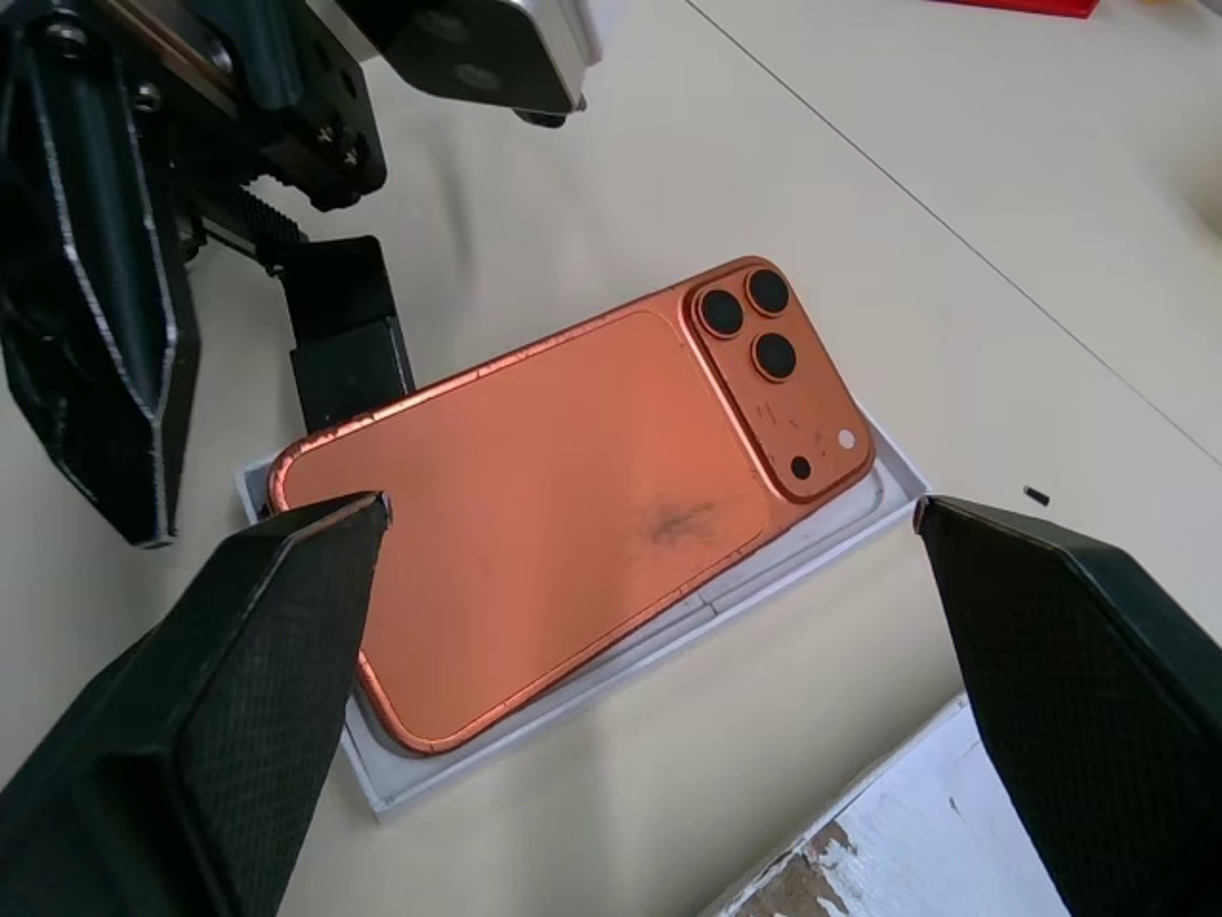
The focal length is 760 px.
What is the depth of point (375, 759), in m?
0.181
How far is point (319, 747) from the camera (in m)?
0.078
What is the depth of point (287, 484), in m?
0.183
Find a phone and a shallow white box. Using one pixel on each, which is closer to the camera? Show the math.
Phone: pixel (690, 392), depth: about 22.1 cm
Shallow white box: pixel (396, 778), depth: about 18.0 cm
Compare the depths: 18.0 < 22.1
Answer: shallow white box
